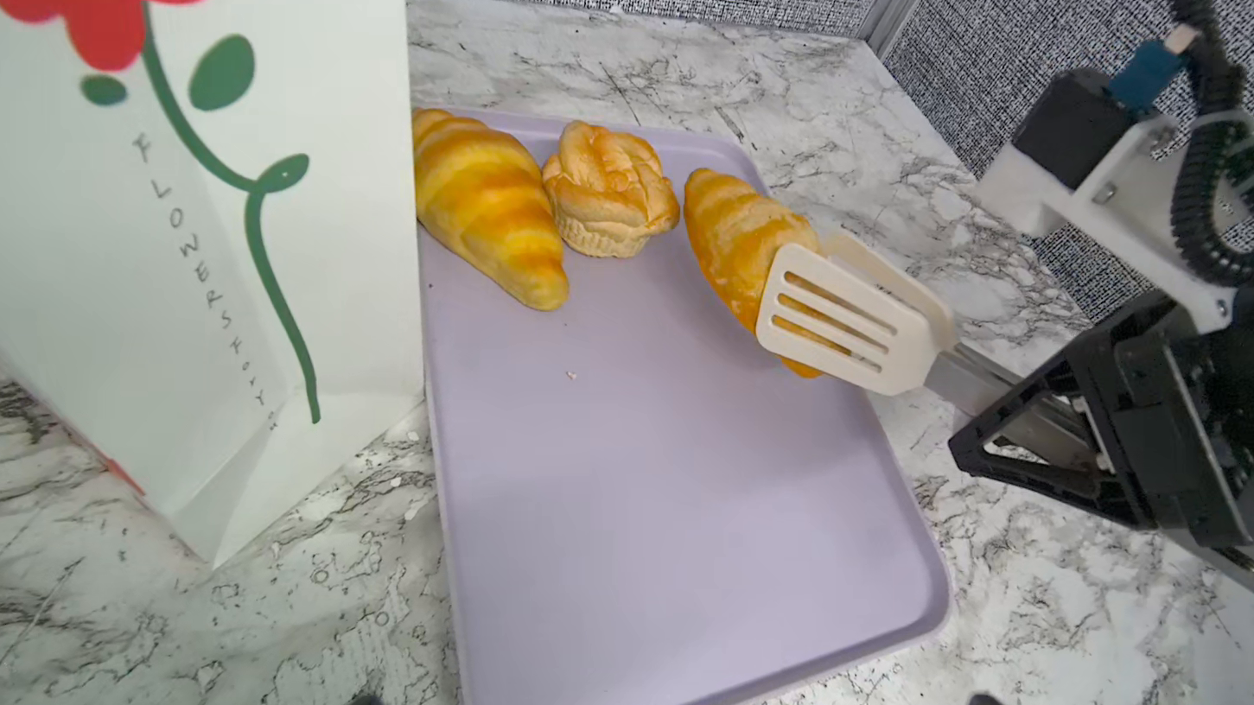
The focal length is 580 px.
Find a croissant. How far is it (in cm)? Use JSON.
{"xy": [481, 199], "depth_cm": 32.0}
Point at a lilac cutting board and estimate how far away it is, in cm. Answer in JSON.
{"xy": [694, 551], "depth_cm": 30.4}
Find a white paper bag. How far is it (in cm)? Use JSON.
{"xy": [112, 73], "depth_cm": 11.4}
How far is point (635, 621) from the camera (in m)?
0.276
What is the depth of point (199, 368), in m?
0.171
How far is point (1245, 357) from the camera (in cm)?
17.7
